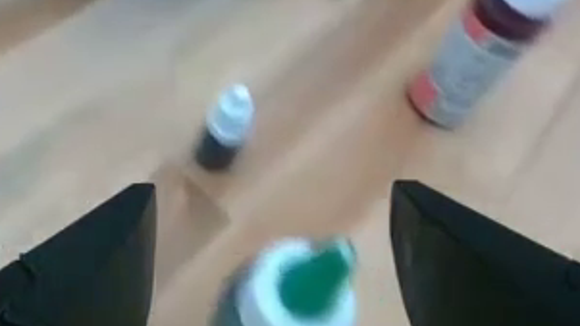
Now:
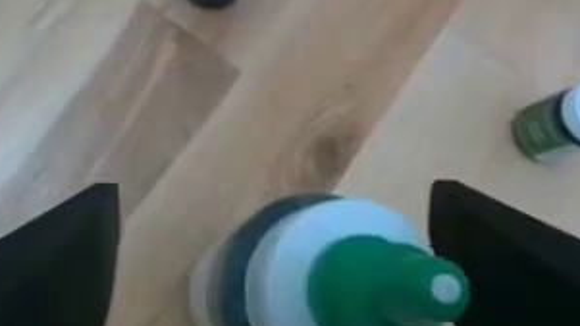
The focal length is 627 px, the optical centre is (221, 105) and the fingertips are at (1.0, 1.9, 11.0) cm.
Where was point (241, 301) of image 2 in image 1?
[236, 317]
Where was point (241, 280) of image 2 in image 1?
[234, 304]
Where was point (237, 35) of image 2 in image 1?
[232, 192]
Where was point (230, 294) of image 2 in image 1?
[226, 317]
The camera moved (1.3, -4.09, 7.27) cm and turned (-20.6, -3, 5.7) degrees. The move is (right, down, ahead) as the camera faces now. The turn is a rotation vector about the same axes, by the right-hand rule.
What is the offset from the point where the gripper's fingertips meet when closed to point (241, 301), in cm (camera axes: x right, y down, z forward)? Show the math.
Match in image 1: (236, 317)
Lens distortion: small
Corrected for the turn = (236, 317) rotated by (20.6, 3, -5.7) degrees = (277, 81)
Parallax in y = 81 - 301 = -220 px
Pixels from centre = 81 - 105 = -24 px
Depth = (focal length * move down - pixels from centre * move ahead) / parallax = (627 * (-4.09) - (-24) * 7.27) / (-220) = (-2564.43 - (-174.48)) / (-220) = -2389.95 / (-220) = 10.9 cm
Right of the camera = (x - centre x) * depth / focal length = (241 - 221) * 10.9 / 627 = 0.3 cm
Down from the camera = (y - centre y) * depth / focal length = (301 - 105) * 10.9 / 627 = 3.4 cm
From the fingertips = (right, down, depth) - fingertips = (0.3, 3.4, 10.9) - (1.0, 1.9, 11.0) = (-0.7, 1.5, -0.1) cm
If I closed now, would that point be between the fingertips? maybe
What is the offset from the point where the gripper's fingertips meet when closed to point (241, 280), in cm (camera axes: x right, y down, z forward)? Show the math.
Match in image 1: (234, 304)
Lens distortion: small
Corrected for the turn = (234, 304) rotated by (20.6, 3, -5.7) degrees = (274, 69)
Parallax in y = 69 - 280 = -211 px
Pixels from centre = 69 - 105 = -36 px
Depth = (focal length * move down - pixels from centre * move ahead) / parallax = (627 * (-4.09) - (-36) * 7.27) / (-211) = (-2564.43 - (-261.72)) / (-211) = -2302.71 / (-211) = 10.9 cm
Right of the camera = (x - centre x) * depth / focal length = (241 - 221) * 10.9 / 627 = 0.3 cm
Down from the camera = (y - centre y) * depth / focal length = (280 - 105) * 10.9 / 627 = 3.0 cm
From the fingertips = (right, down, depth) - fingertips = (0.3, 3.0, 10.9) - (1.0, 1.9, 11.0) = (-0.7, 1.1, -0.1) cm
If I closed now, would that point be between the fingertips? maybe
